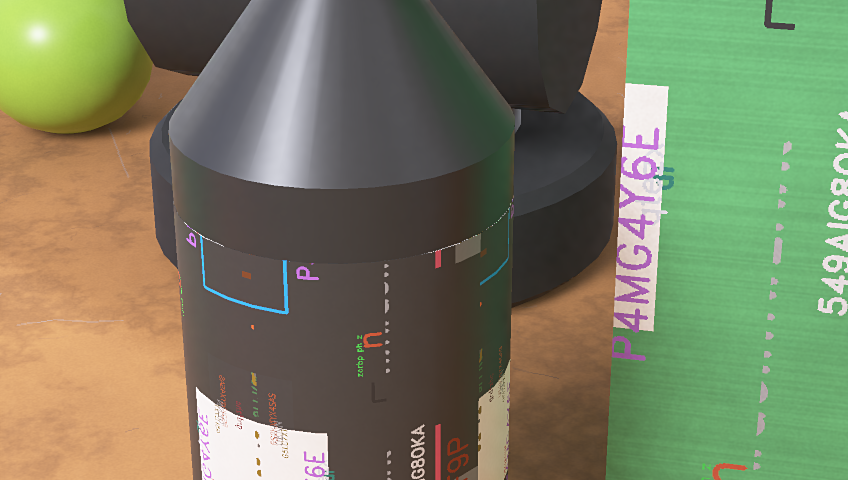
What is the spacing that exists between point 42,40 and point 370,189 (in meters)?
0.300

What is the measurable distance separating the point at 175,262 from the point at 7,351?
0.060 m

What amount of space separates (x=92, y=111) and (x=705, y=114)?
301mm

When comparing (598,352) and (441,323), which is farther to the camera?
(598,352)

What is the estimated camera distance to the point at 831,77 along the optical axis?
34.0 cm

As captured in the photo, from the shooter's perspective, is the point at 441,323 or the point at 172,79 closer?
the point at 441,323

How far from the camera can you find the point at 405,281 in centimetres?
32.1

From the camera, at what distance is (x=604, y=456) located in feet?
1.391

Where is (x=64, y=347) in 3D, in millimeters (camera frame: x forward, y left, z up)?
(474, 99, -30)

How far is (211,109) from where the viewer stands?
324 mm

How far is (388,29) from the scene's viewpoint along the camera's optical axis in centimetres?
31.8

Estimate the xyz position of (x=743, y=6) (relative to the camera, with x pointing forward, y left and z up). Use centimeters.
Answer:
(33.8, -6.3, 4.6)

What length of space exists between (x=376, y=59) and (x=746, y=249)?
95 mm

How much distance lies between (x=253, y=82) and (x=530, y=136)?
0.211 m

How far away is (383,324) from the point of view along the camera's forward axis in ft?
1.062

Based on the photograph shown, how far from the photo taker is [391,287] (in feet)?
1.053

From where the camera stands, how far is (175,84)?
2.172 feet

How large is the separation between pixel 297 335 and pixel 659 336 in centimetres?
8.9

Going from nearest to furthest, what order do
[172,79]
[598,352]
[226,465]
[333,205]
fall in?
[333,205], [226,465], [598,352], [172,79]

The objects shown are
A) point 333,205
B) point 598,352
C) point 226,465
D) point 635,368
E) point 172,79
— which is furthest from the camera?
point 172,79

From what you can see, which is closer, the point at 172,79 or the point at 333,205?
the point at 333,205

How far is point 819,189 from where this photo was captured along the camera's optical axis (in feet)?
1.149

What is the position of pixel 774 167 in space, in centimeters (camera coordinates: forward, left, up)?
(35.1, -7.1, 1.5)
